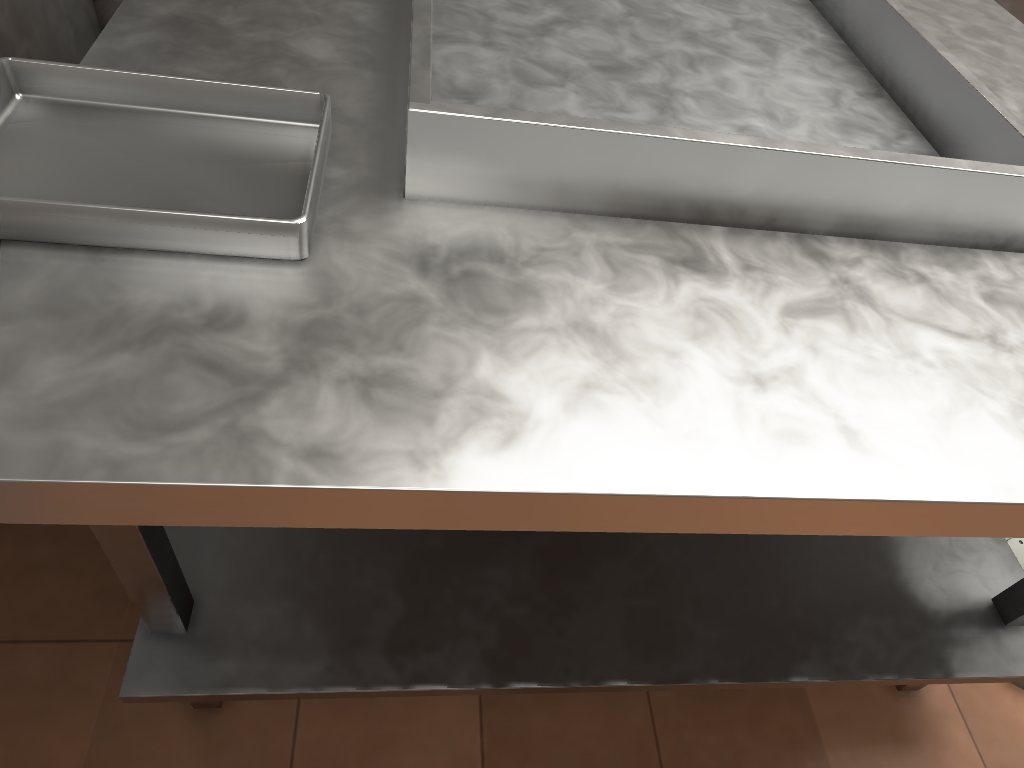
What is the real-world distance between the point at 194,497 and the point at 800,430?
1.367ft

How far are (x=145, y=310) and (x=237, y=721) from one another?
0.881 meters

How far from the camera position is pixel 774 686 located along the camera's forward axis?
3.314 ft

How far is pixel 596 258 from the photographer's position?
624 millimetres

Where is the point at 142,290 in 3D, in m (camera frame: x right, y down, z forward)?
(-0.267, -0.068, 0.516)

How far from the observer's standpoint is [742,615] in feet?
3.467

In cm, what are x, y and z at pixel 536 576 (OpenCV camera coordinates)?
(3.6, 28.2, 104.7)

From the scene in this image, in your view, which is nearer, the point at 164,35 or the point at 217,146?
the point at 217,146

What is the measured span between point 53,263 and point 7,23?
42.61 inches

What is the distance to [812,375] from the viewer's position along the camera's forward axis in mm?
568

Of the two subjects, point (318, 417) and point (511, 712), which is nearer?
point (318, 417)

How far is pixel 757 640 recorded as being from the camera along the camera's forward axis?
1.034 m

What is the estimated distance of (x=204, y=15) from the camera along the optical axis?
2.645 feet

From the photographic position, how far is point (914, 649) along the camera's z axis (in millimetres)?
1064

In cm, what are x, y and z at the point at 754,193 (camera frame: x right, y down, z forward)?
(22.4, -17.6, 66.1)

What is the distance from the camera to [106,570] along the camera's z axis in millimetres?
1261

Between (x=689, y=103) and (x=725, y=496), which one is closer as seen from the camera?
(x=725, y=496)

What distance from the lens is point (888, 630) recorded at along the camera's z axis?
1.078m

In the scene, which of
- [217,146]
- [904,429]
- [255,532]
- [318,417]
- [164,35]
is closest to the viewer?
[318,417]

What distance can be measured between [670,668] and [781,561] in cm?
27.5

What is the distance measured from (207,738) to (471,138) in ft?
3.338

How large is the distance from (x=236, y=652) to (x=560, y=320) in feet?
2.147

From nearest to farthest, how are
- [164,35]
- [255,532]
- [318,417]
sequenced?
[318,417] < [164,35] < [255,532]
